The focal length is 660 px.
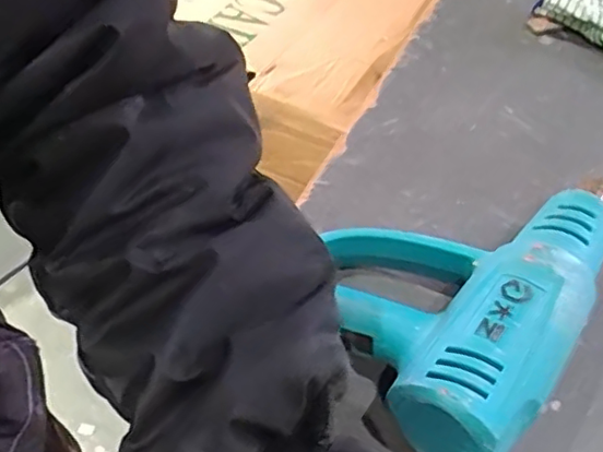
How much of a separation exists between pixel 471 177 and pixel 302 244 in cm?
30.4

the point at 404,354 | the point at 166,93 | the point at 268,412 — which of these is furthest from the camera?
the point at 404,354

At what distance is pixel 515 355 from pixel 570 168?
0.268m

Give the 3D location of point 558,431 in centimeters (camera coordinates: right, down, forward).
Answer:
(16.8, 13.4, 41.2)

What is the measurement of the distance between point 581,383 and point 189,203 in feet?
1.015

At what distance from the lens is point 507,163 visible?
0.575 meters

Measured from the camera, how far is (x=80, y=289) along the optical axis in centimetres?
26.2

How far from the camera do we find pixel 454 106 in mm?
622

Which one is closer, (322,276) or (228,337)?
(228,337)

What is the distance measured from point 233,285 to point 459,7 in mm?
577

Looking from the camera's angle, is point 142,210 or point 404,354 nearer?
point 142,210

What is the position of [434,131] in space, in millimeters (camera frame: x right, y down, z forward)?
(122, -86, 602)

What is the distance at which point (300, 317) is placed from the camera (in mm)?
270

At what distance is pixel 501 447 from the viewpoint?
1.134 feet

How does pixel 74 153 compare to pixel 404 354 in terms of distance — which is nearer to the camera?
pixel 74 153

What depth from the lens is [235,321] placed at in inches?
10.28

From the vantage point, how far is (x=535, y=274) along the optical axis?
0.401m

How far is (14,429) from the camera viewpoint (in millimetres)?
428

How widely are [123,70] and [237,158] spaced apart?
5.9 cm

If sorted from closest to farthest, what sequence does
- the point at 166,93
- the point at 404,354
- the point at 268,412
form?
the point at 268,412 → the point at 166,93 → the point at 404,354

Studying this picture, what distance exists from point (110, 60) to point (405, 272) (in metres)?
0.287

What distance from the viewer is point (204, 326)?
0.844 ft

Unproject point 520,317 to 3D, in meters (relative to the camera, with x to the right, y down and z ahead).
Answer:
(0.129, 0.054, 0.377)
